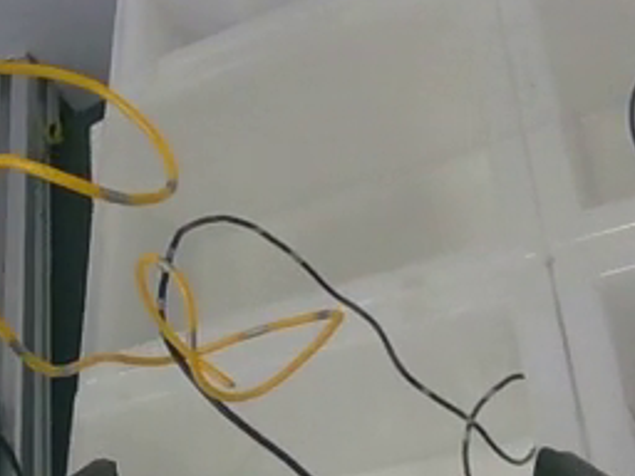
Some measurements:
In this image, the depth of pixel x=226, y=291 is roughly 0.39 meters.
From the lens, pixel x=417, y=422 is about 0.28 meters away.
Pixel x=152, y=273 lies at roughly 0.38 meters from the camera.
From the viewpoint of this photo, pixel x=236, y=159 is 0.37 meters away.
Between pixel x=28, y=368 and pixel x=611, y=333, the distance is 0.27 meters.
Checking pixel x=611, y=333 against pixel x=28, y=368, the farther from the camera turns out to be pixel x=28, y=368.
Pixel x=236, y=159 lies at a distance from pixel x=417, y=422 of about 0.13 meters.
